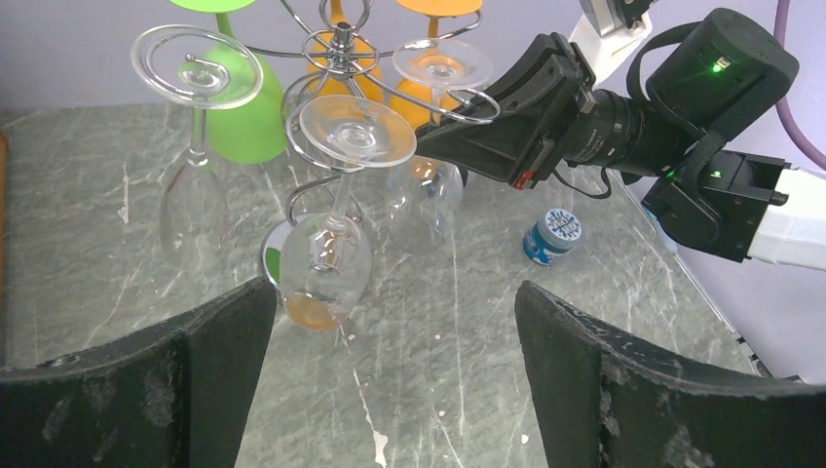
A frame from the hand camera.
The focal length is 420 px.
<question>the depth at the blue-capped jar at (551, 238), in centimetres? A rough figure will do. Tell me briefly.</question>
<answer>The blue-capped jar at (551, 238) is at a depth of 61 centimeters.</answer>
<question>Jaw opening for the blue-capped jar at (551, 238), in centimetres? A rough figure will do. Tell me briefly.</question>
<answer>From the image, the width of the blue-capped jar at (551, 238) is estimated at 6 centimeters.</answer>
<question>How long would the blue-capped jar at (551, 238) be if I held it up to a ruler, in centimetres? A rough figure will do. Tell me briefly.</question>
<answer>The longest measurement of the blue-capped jar at (551, 238) is around 9 centimeters.</answer>
